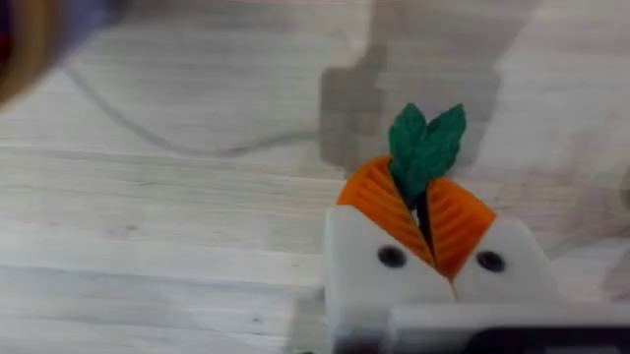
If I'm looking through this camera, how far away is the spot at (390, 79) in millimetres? Roughly 219 mm
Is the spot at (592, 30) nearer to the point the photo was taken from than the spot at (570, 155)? Yes
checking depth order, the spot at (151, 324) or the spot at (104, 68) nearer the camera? The spot at (104, 68)
